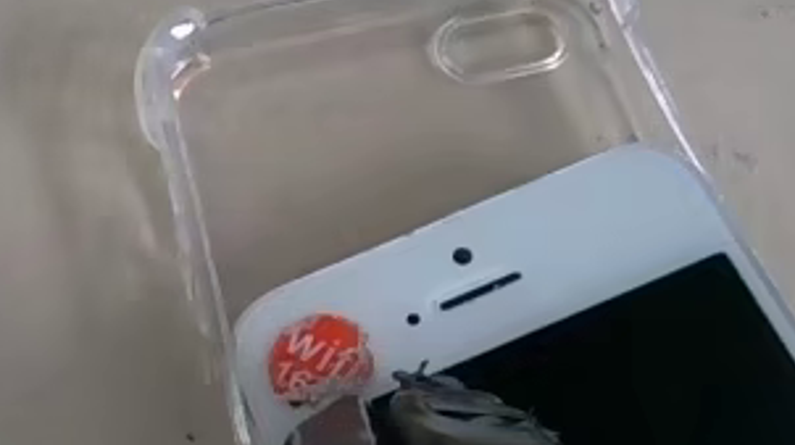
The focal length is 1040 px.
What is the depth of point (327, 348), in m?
0.110
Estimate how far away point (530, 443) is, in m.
0.081
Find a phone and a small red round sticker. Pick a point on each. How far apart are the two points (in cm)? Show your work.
Phone: at (596, 296), depth ~ 11.2 cm
Small red round sticker: at (322, 354), depth ~ 11.0 cm
Difference in the image plane ~ 3.0 cm
Depth difference = 11.2 - 11.0 = 0.2 cm
Distance = sqrt(difference in the image plane**2 + depth difference**2) = sqrt(3.0**2 + 0.2**2) = 3.0 cm
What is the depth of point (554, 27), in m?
0.134
